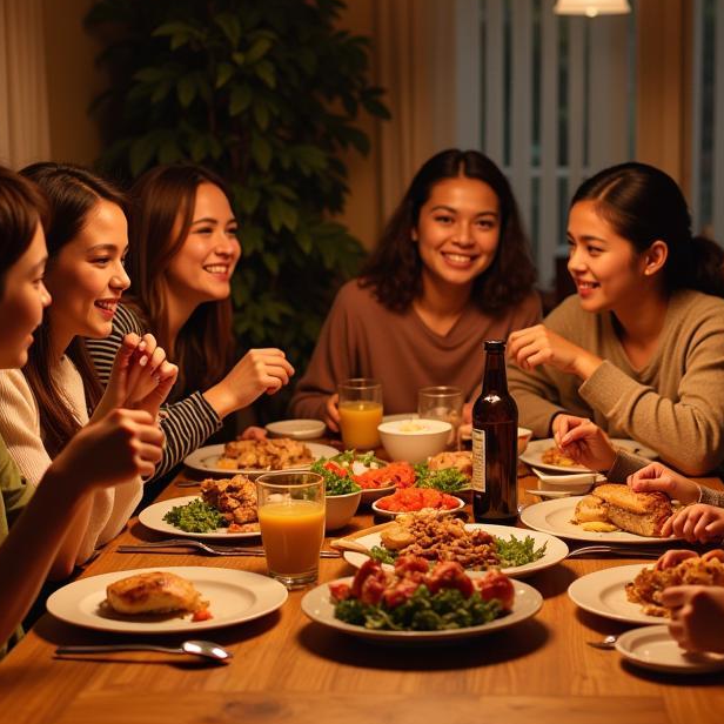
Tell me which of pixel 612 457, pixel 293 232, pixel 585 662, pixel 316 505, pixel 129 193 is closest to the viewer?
pixel 585 662

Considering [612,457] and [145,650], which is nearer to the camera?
[145,650]

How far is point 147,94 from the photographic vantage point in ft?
13.9

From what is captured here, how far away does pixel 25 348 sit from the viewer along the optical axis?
1.65 m

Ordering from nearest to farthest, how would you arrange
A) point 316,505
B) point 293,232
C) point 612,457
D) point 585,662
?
1. point 585,662
2. point 316,505
3. point 612,457
4. point 293,232

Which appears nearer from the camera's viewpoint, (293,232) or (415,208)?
(415,208)

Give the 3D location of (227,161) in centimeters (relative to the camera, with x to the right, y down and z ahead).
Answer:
(-45, -67, 444)

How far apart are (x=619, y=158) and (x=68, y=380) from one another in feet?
10.2

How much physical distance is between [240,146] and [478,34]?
3.70ft

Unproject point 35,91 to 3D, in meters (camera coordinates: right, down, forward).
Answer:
(-0.93, -0.77, 3.80)

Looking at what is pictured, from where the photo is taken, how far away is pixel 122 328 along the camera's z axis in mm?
2700

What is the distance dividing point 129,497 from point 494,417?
585 millimetres

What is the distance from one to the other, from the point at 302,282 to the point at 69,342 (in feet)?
7.41

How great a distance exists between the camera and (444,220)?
3.24 metres

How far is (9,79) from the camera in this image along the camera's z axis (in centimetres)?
365

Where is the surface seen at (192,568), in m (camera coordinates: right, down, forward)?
(-0.23, 0.28, 1.84)

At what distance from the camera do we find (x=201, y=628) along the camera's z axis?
158 cm

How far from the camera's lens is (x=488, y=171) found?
3298 mm

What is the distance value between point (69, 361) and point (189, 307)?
72cm

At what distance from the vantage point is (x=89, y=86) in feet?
14.6

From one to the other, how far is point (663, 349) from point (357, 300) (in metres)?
0.89

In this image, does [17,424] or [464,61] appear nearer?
[17,424]

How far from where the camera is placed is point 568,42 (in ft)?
16.0
